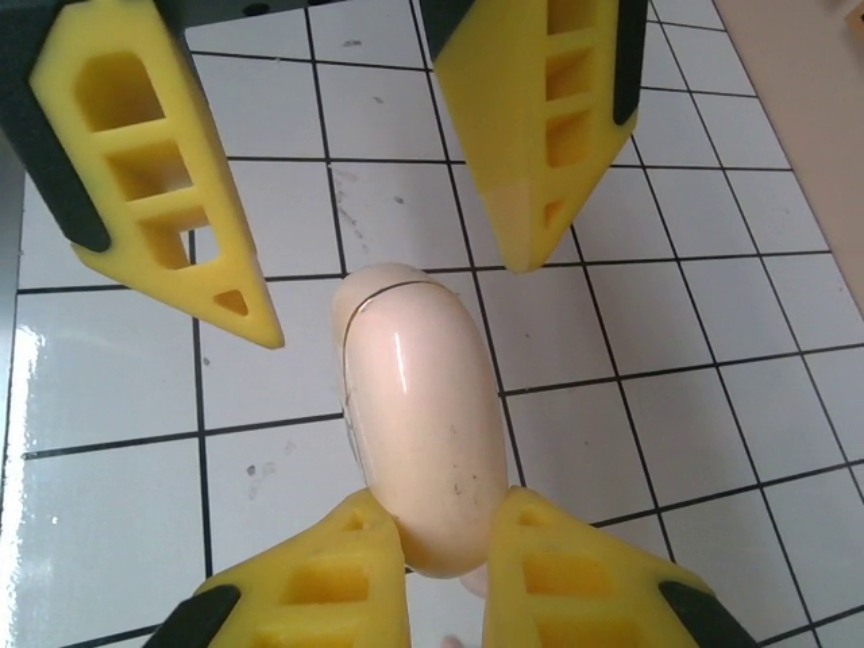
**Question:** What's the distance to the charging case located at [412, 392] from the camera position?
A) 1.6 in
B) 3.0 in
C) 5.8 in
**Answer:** B)

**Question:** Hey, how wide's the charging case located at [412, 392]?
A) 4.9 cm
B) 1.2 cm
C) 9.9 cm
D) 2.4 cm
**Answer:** D)

